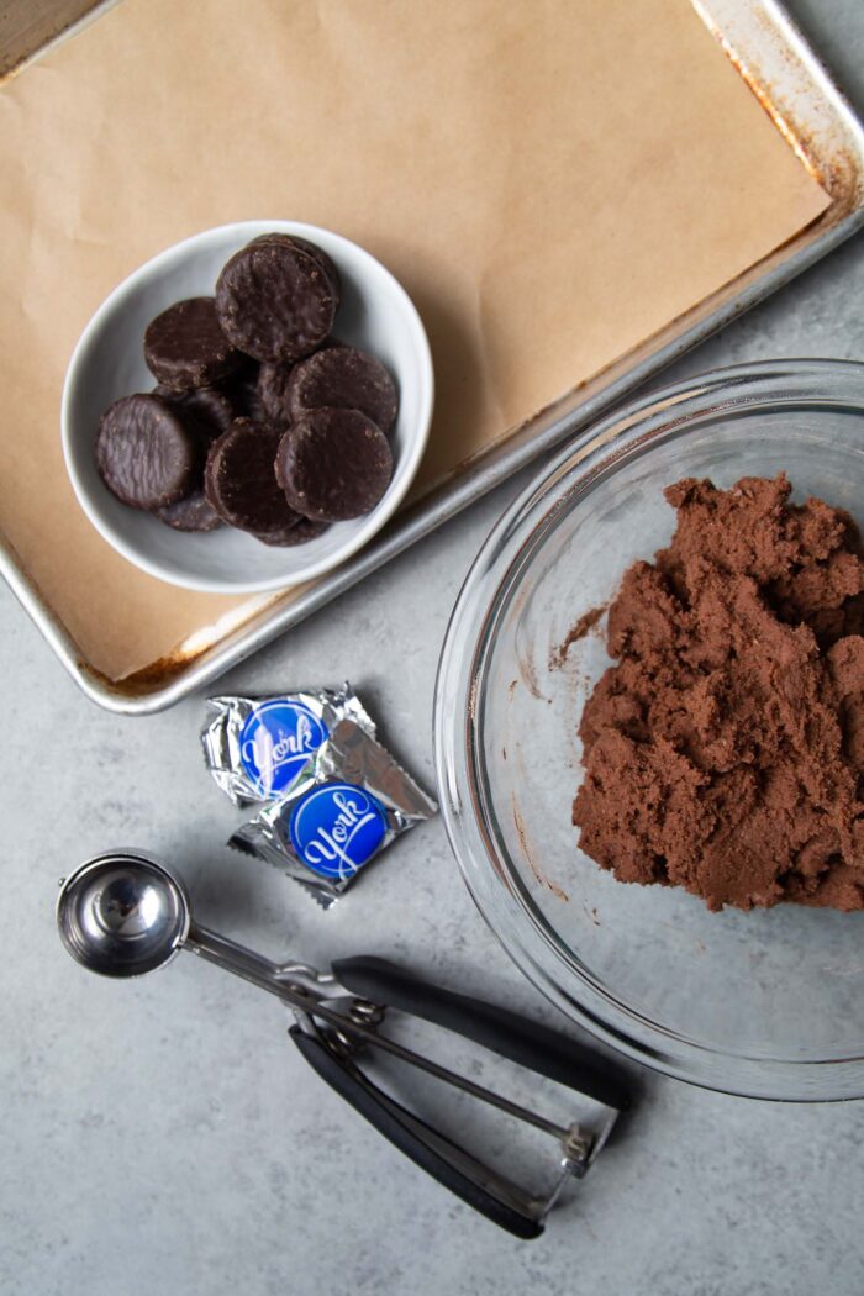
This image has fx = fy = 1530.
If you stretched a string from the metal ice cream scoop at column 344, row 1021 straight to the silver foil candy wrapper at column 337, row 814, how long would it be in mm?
64 millimeters
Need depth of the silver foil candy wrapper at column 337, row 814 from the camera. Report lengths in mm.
480 millimeters
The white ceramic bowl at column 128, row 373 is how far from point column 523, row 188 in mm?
133 millimeters
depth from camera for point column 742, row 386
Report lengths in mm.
422 millimeters
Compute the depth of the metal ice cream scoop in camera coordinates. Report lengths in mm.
478 millimeters
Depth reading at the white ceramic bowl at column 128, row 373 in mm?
472 millimeters
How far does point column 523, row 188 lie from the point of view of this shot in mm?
461 millimeters
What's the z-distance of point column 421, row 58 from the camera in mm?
465 millimeters
